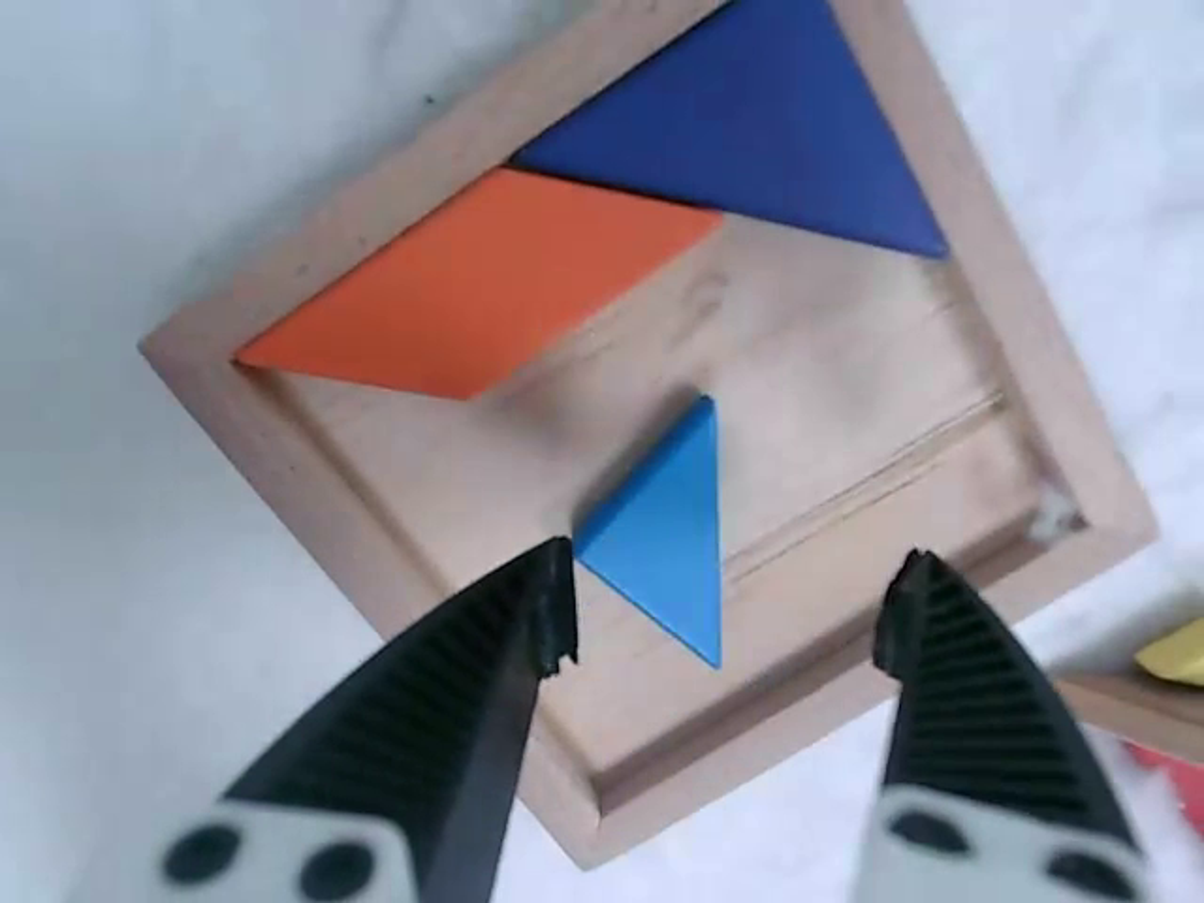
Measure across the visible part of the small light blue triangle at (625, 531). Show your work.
True span ≈ 2.5 cm
Endpoints: (574, 531), (719, 531)
Span in the image = 719 - 574 = 145 px
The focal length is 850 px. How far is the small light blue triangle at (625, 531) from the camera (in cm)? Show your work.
Depth = focal length * true span / span in the image = 850 * 2.5 / 145 = 14.7 cm
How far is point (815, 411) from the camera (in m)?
0.151
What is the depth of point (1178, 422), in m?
0.161
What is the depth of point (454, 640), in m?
0.104
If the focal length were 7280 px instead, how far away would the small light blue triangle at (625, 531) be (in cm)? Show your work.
Depth = focal length * true span / span in the image = 7280 * 2.5 / 145 = 125.5 cm
